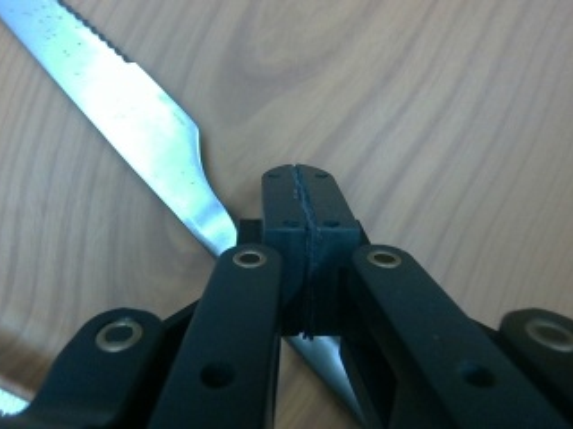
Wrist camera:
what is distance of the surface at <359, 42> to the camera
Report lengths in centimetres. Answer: approx. 11.6 cm
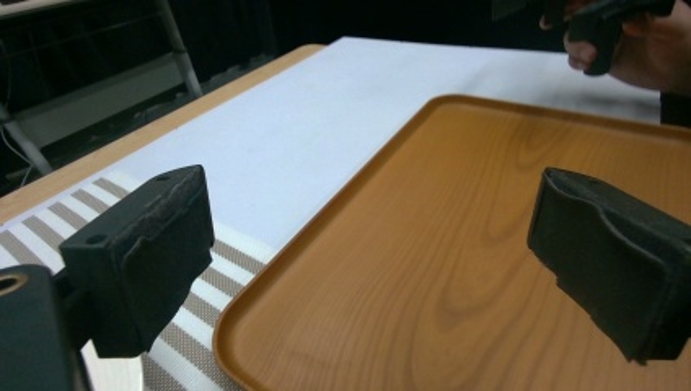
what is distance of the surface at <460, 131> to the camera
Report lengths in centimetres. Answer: approx. 38.4 cm
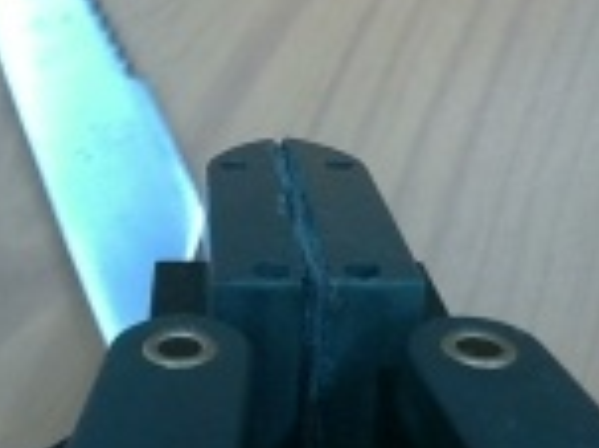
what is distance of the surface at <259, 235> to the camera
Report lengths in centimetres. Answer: approx. 8.5 cm
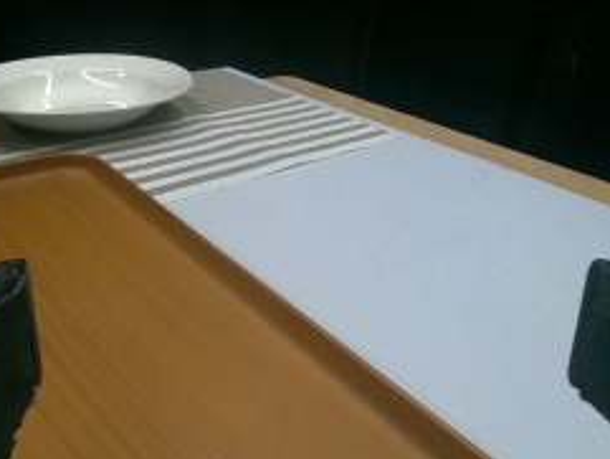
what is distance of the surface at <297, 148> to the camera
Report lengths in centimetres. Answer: approx. 47.7 cm
